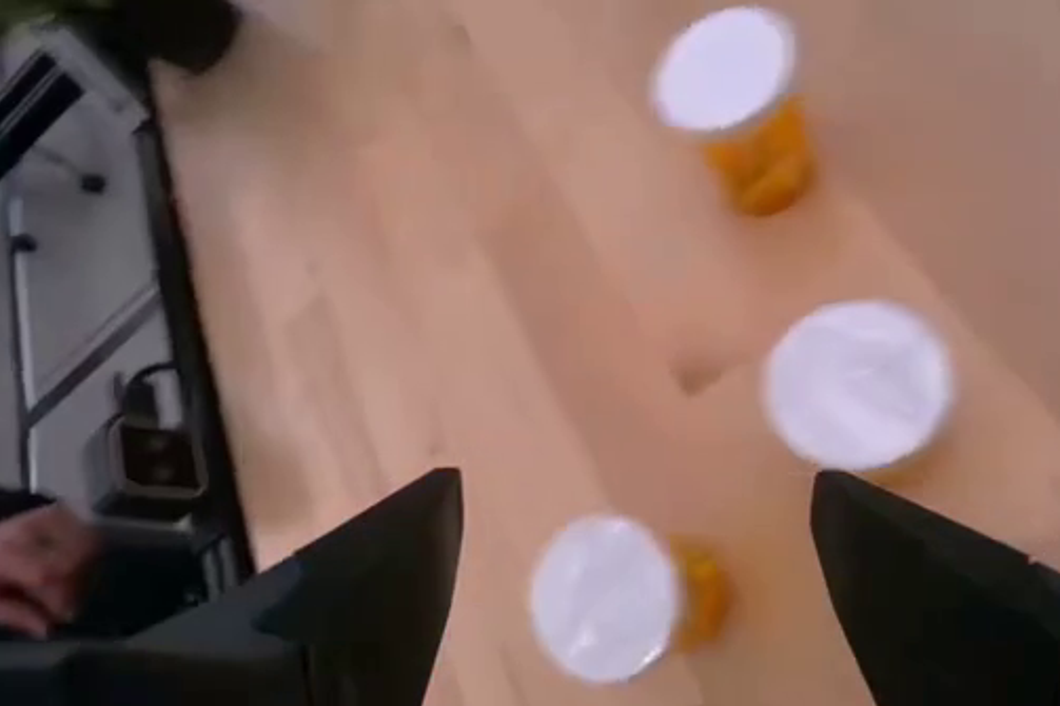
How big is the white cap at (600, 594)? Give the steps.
Actual size ~ 4.3 cm
Opposite edges: (554, 540), (656, 658)
Size in the image = sqrt((656 - 554)**2 + (658 - 540)**2) = 156 px
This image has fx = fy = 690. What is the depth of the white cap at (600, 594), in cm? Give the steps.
Depth = focal length * actual size / size in the image = 690 * 4.3 / 156 = 19.0 cm
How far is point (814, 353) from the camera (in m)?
0.183
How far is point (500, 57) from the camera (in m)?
0.363
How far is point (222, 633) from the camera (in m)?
0.056
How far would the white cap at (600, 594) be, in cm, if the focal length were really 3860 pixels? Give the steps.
Depth = focal length * actual size / size in the image = 3860 * 4.3 / 156 = 106.4 cm
